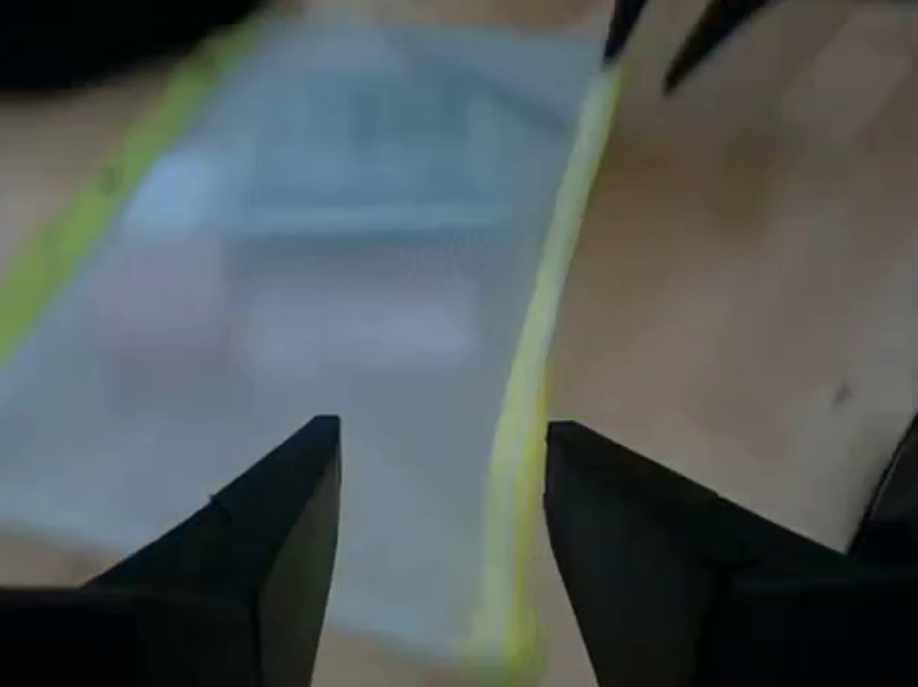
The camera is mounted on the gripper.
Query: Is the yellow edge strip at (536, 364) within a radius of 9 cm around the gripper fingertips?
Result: no
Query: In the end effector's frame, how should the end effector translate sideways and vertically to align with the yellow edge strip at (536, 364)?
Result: 6.1 cm right, then 5.4 cm down
